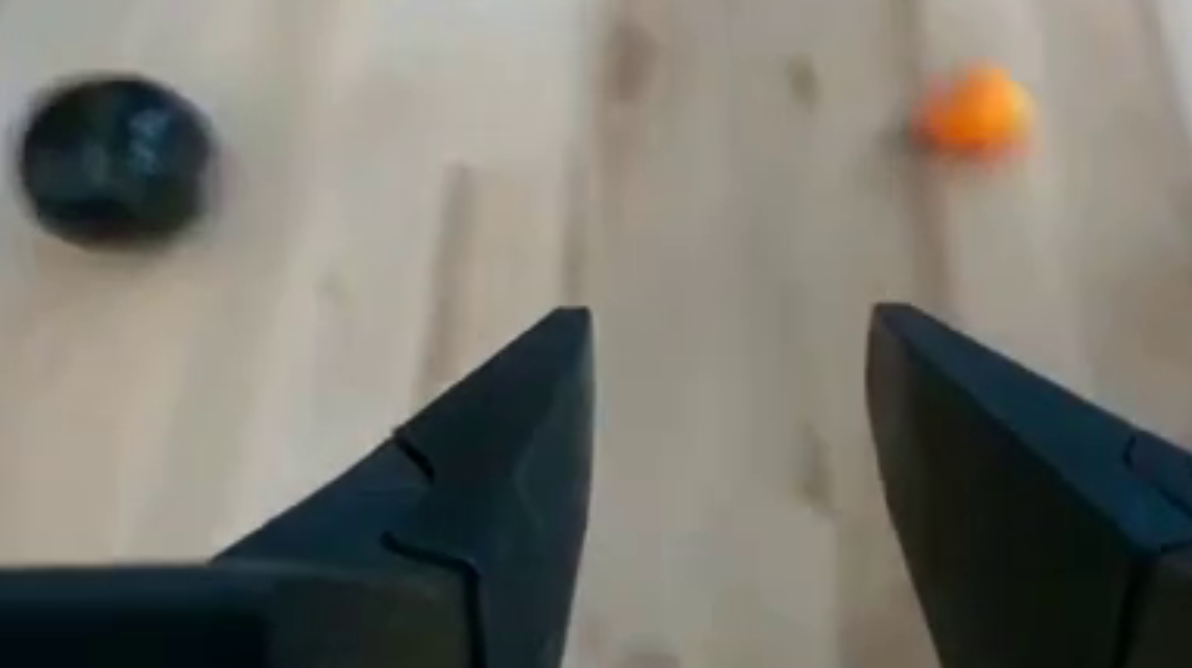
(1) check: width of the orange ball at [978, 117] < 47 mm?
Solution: Yes
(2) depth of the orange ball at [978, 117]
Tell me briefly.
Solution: The orange ball at [978, 117] has a depth from the camera of 354 mm.
